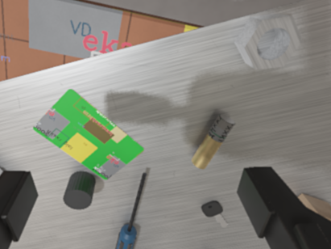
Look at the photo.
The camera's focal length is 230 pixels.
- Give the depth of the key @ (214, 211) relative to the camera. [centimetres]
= 26
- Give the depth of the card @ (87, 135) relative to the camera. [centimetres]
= 19
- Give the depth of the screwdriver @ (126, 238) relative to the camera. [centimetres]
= 25
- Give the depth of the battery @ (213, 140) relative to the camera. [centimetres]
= 20
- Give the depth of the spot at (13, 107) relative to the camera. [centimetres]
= 17
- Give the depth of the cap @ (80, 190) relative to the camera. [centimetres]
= 20
